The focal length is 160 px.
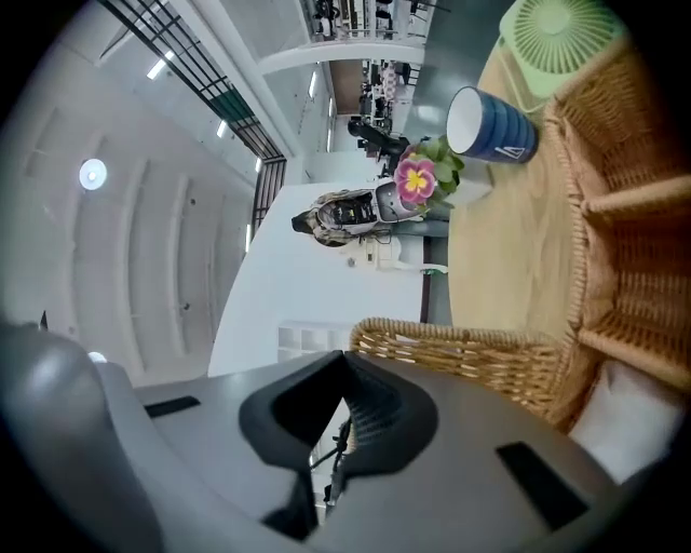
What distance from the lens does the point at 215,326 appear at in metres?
4.68

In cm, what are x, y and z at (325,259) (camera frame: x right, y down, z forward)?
(-25.5, -17.7, 195.9)

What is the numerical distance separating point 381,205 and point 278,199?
155.9 cm

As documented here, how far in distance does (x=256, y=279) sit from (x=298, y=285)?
0.62 meters

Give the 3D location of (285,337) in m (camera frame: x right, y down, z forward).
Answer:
(-0.756, 0.783, 1.882)

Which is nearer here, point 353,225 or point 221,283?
point 353,225

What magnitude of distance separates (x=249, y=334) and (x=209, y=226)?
14.837 ft

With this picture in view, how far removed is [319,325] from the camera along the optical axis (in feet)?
6.20

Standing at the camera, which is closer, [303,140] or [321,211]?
[321,211]

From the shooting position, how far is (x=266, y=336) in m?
1.99

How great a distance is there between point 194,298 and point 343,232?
541.3 centimetres

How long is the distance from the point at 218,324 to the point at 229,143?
20.193 ft

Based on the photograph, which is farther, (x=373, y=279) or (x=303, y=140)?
(x=303, y=140)

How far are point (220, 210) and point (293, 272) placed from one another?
4.98m

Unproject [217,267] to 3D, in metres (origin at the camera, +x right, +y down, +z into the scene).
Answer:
(-4.435, -0.241, 4.768)

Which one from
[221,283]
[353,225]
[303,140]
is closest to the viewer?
[353,225]

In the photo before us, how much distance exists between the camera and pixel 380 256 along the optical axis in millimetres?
1546

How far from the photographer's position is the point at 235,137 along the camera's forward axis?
386.6 centimetres

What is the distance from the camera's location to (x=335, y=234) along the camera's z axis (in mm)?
1382

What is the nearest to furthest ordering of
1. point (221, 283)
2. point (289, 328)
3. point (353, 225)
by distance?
point (353, 225) < point (289, 328) < point (221, 283)

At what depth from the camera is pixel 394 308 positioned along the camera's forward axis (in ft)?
6.14

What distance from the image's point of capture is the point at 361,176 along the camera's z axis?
4305 millimetres

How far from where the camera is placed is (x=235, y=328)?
204.3 centimetres
